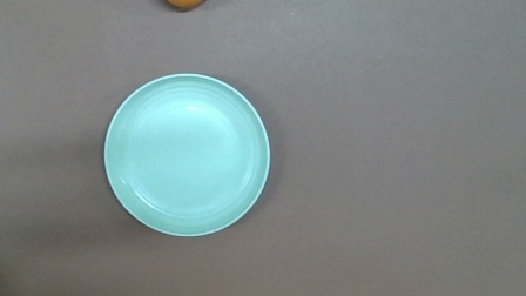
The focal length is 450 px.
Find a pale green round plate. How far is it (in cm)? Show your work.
Location: (186, 146)
Endpoints: (105, 155), (269, 155)
Size in pixels = 269 - 105 = 164 px
Real size ~ 19.8 cm
Depth = focal length * real size / size in pixels = 450 * 19.8 / 164 = 54.3 cm
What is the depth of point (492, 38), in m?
0.530
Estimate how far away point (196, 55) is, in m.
0.539
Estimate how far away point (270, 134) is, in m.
0.561
